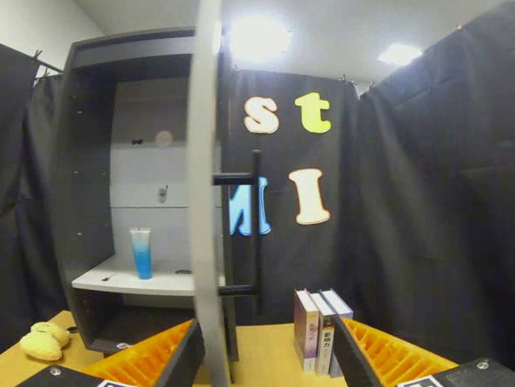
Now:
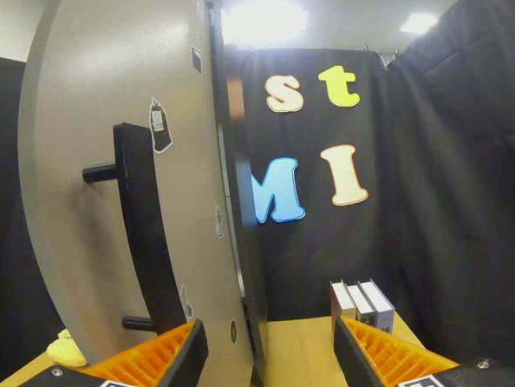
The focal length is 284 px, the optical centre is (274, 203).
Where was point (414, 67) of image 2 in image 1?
[386, 100]
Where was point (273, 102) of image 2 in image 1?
[250, 123]
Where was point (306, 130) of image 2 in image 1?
[278, 152]
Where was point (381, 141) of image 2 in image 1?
[346, 167]
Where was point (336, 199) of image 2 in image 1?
[300, 218]
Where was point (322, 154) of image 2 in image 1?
[291, 175]
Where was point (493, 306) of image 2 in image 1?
[442, 319]
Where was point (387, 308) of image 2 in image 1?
[345, 312]
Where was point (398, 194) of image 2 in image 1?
[357, 217]
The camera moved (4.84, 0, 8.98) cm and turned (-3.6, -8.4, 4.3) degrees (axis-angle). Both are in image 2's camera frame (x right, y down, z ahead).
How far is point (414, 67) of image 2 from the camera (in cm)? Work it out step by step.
Match in image 1: (386, 100)
Lens distortion: too large to triangulate
Estimated depth ≈ 101.1 cm
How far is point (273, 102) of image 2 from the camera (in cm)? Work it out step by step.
Match in image 1: (250, 123)
Lens distortion: too large to triangulate
Estimated depth ≈ 120.1 cm
